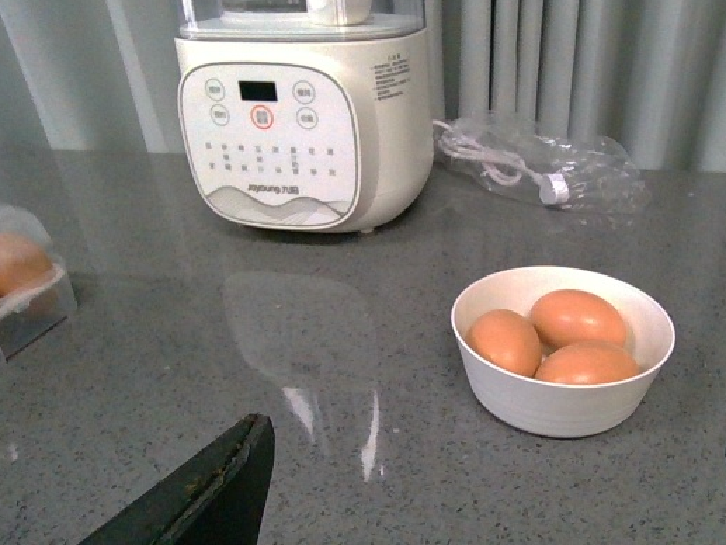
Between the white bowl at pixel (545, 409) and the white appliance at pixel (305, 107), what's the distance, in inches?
The distance is about 11.5 in.
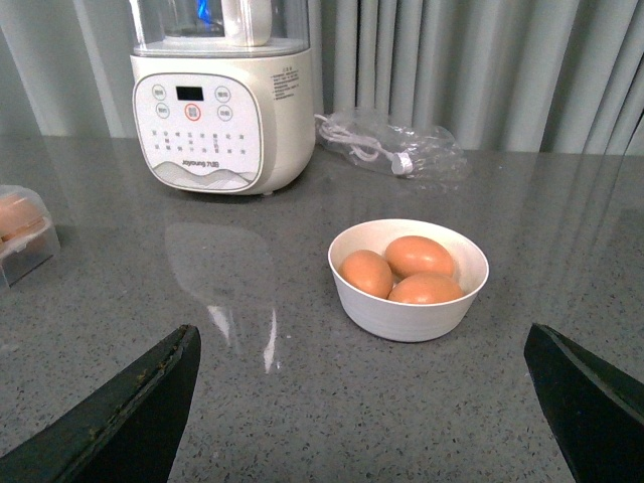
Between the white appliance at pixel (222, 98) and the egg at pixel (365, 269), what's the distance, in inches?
The distance is about 9.8 in.
